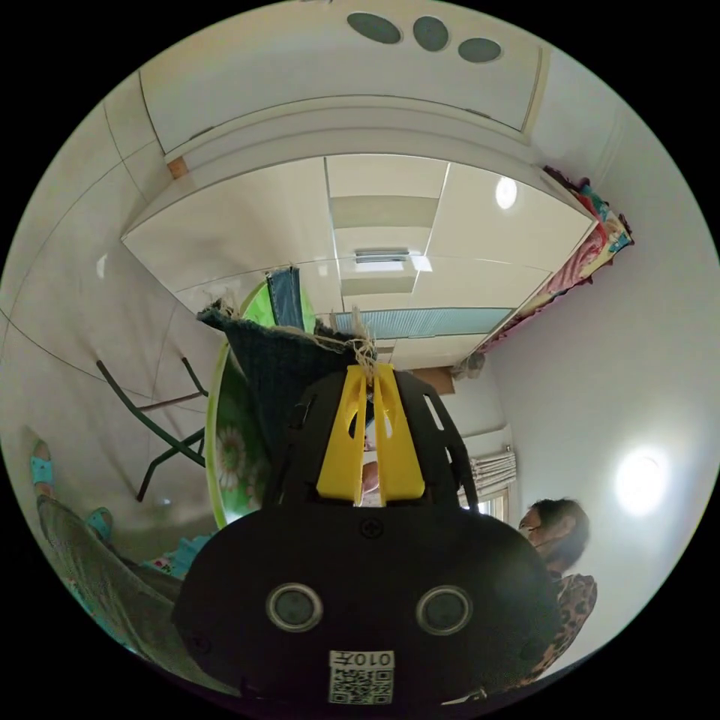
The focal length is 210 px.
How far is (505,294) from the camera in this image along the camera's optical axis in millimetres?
1186

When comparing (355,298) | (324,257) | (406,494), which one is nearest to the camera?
(406,494)

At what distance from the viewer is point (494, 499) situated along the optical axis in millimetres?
2552

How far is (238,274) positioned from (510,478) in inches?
148.90

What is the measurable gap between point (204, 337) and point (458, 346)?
232.9 centimetres

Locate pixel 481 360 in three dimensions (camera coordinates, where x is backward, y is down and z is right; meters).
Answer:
(-2.315, -0.094, 1.433)

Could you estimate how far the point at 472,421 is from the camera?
2828 millimetres

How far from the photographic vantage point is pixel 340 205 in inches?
23.76

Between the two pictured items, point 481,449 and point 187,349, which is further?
point 481,449

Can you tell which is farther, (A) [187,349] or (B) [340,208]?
(A) [187,349]

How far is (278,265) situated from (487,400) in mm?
3242

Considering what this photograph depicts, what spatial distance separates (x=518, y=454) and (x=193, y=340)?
12.681 ft

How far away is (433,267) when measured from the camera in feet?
3.137

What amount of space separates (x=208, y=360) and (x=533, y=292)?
7.746ft

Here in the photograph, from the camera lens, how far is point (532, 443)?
2.073 m

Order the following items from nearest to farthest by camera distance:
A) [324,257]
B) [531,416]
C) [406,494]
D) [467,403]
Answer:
[406,494] → [324,257] → [531,416] → [467,403]

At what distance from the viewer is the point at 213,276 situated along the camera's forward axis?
2.659ft

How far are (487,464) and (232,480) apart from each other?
10.434 ft

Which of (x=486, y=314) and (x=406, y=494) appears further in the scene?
(x=486, y=314)

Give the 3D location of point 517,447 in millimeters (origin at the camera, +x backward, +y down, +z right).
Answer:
(-2441, 1148, 2241)

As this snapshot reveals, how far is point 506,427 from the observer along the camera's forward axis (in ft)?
8.820

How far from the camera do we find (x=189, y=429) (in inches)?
38.87

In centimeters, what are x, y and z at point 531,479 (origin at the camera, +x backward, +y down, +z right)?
(-205.4, 150.7, 228.4)
